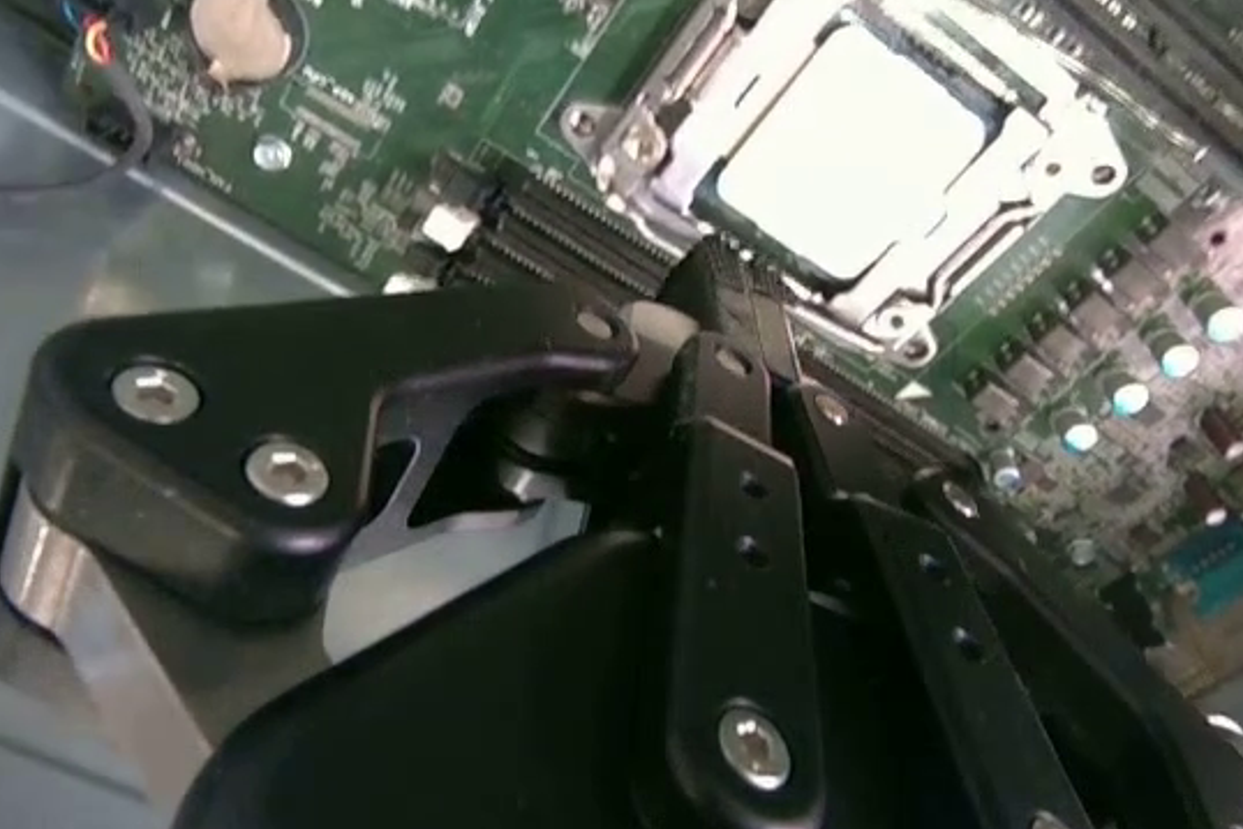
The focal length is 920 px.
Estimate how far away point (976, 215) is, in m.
0.192
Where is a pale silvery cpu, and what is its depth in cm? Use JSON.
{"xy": [860, 146], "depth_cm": 18.3}
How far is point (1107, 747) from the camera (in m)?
0.091
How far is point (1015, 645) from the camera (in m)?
0.101
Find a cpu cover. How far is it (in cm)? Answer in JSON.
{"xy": [620, 118], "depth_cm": 18.8}
